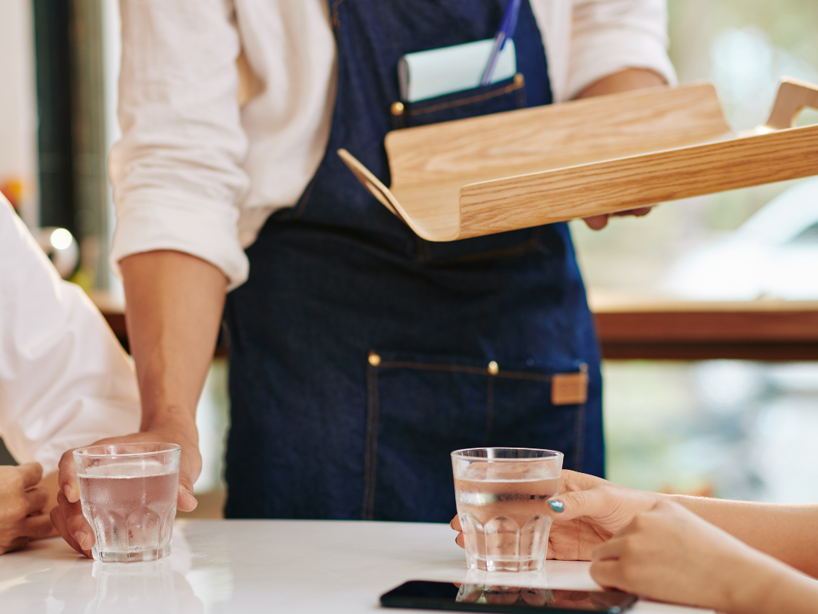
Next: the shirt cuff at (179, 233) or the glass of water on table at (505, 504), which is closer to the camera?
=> the glass of water on table
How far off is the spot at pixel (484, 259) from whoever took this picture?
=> about 4.8 ft
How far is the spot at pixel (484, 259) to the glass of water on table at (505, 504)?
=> about 1.6 ft
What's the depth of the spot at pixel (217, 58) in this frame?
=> about 4.5 ft
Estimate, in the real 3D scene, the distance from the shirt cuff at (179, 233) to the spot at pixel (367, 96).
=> about 0.9 ft
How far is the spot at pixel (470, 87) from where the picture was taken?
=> about 4.7 ft
